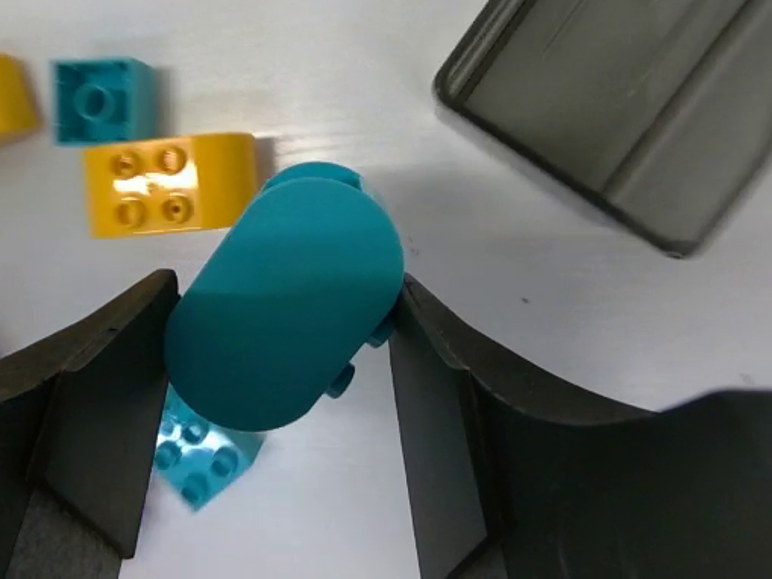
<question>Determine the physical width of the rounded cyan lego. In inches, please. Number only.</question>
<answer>1.5</answer>
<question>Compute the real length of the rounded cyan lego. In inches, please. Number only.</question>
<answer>2.5</answer>
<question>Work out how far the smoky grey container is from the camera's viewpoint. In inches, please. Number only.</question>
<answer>8.1</answer>
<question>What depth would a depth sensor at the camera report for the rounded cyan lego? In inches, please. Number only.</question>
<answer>5.1</answer>
